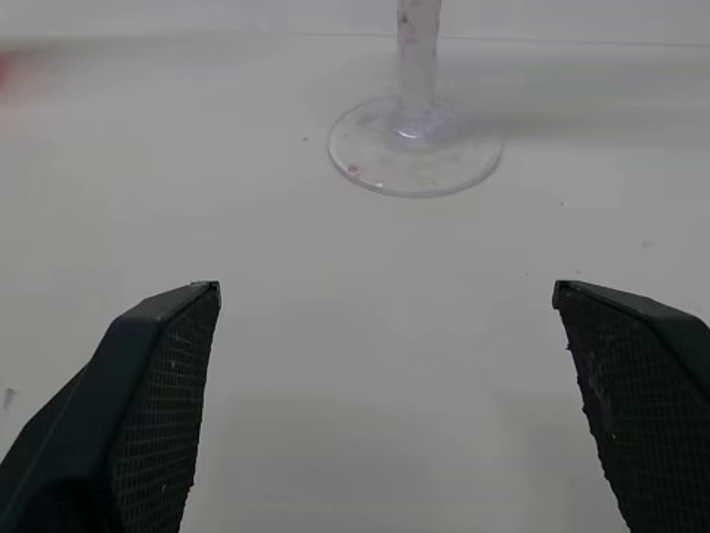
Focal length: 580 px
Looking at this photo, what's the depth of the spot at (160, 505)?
2.8 in.
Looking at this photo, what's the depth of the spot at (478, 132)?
9.8 in.
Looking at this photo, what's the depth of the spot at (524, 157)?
9.5 in.
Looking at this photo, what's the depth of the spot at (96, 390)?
2.5 in.
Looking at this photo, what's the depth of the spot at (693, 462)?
2.7 in.
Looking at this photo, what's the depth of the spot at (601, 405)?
3.5 in.
